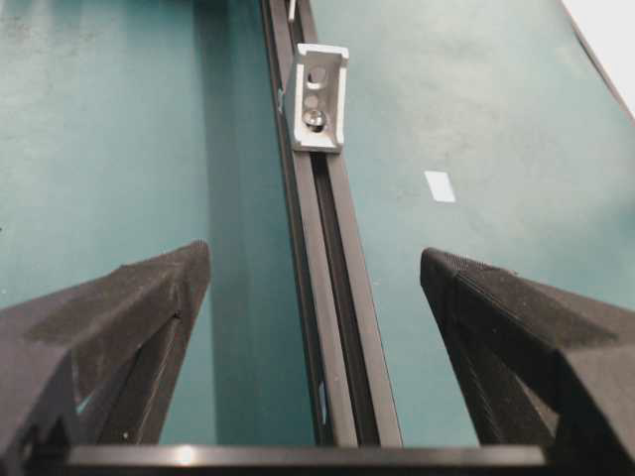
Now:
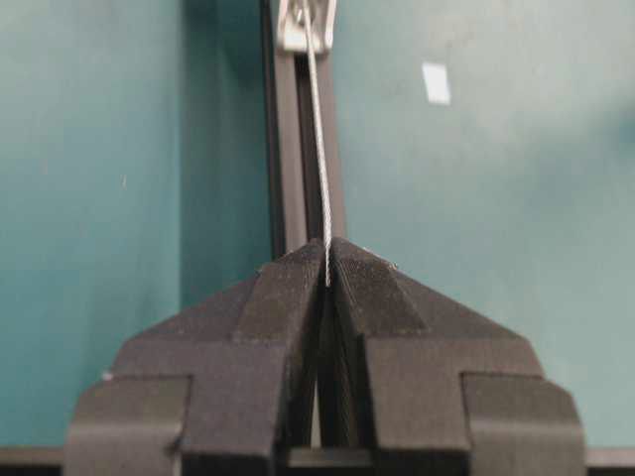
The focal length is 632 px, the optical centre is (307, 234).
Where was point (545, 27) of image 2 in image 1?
[532, 136]
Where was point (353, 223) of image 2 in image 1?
[377, 310]
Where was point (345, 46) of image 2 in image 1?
[353, 158]
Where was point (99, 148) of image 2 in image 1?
[130, 250]
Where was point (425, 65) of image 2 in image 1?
[427, 172]
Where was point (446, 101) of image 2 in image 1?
[452, 200]
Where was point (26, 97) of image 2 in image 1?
[62, 209]
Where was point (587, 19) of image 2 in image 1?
[570, 128]
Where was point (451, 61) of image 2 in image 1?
[451, 168]
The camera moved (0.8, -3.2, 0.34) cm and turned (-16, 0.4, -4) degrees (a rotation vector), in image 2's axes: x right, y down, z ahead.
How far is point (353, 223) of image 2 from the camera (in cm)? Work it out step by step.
Same point in image 1: (377, 310)
Lens distortion: small
Without the rotation = (377, 310) rotated by (16, -0.4, 4) degrees = (374, 137)
Disparity in y = 137 − 223 = -86 px
Pixels from centre = 137 − 234 = -97 px
Depth = (focal length × move down − pixels from centre × move ahead) / disparity = (632 × (-3.2) − (-97) × 0.34) / (-86) = (-2022.4 − (-32.98)) / (-86) = -1989.42 / (-86) = 23.1 cm
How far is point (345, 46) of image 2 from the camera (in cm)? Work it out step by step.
Same point in image 1: (353, 158)
Lens distortion: small
Without the rotation = (353, 158) rotated by (16, -0.4, 4) degrees = (364, -29)
Disparity in y = -29 − 46 = -75 px
Pixels from centre = -29 − 234 = -263 px
Depth = (focal length × move down − pixels from centre × move ahead) / disparity = (632 × (-3.2) − (-263) × 0.34) / (-75) = (-2022.4 − (-89.42)) / (-75) = -1932.98 / (-75) = 25.8 cm
